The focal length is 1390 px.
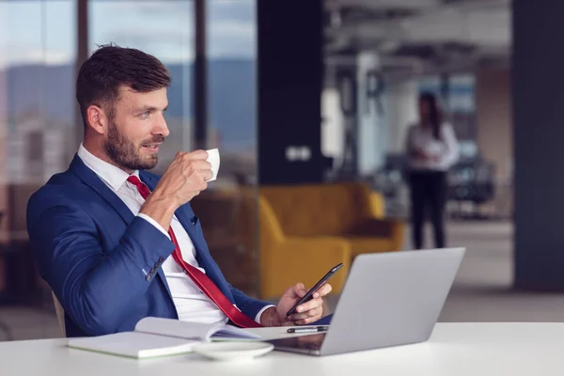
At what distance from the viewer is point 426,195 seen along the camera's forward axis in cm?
1436

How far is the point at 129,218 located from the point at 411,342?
2.85ft

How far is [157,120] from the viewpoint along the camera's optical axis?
3.51m

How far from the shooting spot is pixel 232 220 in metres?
10.2

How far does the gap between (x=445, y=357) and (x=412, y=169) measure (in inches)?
467

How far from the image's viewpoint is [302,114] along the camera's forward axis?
14.9m

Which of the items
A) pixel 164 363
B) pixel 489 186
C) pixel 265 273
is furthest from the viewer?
pixel 489 186

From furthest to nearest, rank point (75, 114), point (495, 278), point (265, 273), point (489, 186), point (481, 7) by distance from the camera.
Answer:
point (489, 186) > point (481, 7) > point (495, 278) > point (265, 273) > point (75, 114)

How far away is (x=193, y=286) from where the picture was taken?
3.53m

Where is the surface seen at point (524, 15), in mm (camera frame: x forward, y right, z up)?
(12581, 2204, 1564)

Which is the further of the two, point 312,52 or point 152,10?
point 312,52

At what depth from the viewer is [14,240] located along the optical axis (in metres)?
9.57

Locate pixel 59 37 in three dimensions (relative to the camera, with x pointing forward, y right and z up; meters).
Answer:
(9.31, -1.49, 1.01)

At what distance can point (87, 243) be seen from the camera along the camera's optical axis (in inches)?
125

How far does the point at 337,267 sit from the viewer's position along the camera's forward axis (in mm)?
3058

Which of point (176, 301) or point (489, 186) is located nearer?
point (176, 301)

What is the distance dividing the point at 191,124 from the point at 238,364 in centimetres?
801

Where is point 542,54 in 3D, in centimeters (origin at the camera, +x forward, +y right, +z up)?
(1241, 233, 119)

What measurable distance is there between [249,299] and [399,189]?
2420 cm

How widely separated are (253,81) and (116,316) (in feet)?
23.6

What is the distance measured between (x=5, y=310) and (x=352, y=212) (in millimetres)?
4650

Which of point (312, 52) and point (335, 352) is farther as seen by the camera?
point (312, 52)

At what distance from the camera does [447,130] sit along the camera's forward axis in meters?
14.5
